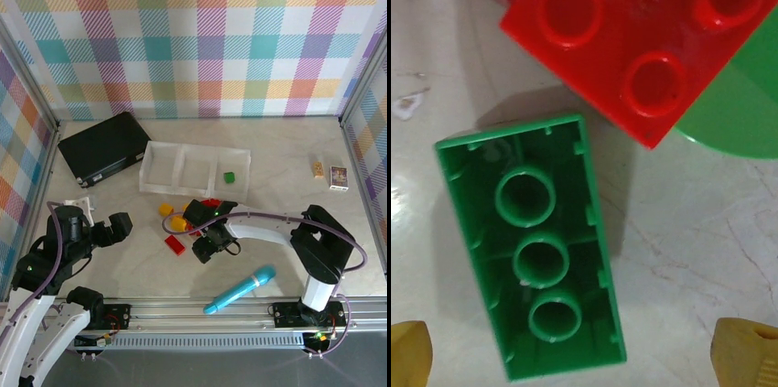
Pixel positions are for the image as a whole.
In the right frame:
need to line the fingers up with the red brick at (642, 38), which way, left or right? Right
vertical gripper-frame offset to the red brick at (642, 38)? Up 7.1 centimeters
